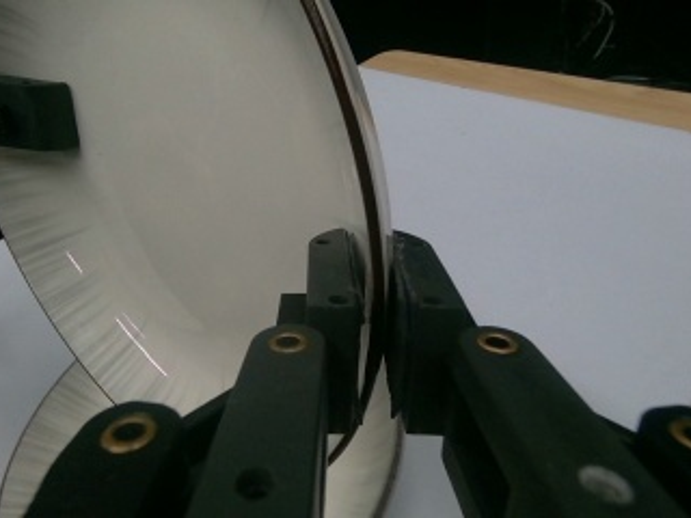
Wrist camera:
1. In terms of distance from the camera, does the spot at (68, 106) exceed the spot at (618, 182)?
no
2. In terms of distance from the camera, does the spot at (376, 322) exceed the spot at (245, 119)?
no
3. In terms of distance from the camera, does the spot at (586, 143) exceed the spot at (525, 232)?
yes
